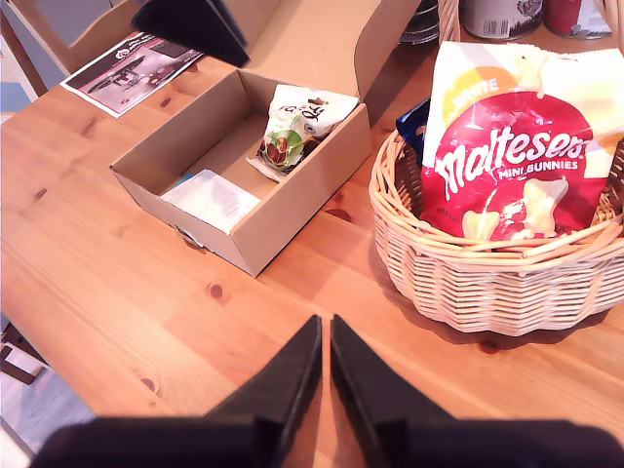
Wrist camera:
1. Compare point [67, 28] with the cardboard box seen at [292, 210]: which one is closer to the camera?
the cardboard box seen at [292, 210]
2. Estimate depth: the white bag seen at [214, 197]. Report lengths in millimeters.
507 millimeters
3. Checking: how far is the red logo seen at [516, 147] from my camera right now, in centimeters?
26.2 centimeters
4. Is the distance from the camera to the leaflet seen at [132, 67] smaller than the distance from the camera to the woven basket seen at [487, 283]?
no
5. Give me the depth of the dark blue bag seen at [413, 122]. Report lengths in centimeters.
32.7 centimeters
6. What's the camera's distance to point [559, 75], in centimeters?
24.9 centimeters
